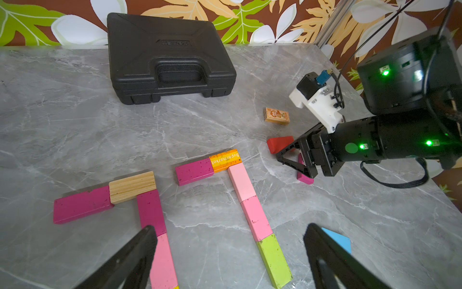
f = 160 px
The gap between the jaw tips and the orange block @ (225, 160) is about 0.20 m.
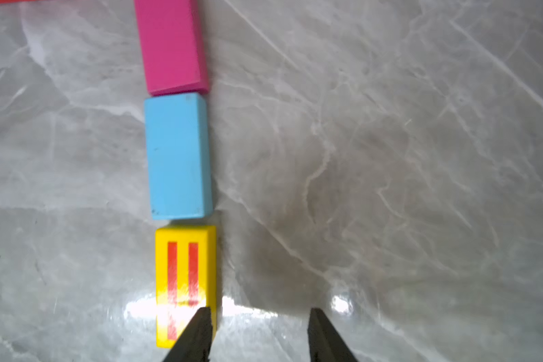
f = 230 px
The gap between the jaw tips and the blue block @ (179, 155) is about 0.08 m.
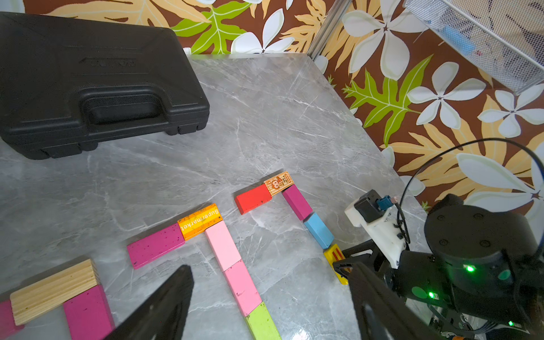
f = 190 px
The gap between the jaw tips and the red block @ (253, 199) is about 0.23 m.
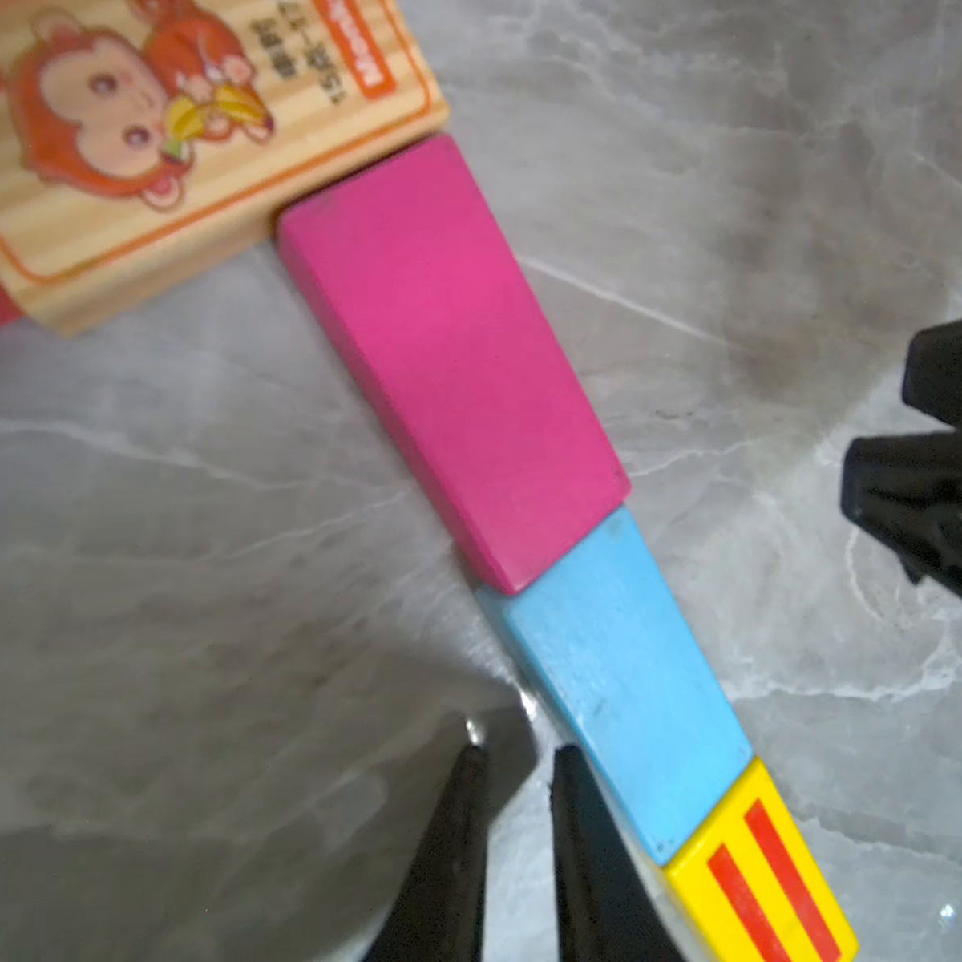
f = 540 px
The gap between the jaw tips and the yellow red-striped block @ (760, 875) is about 0.06 m.
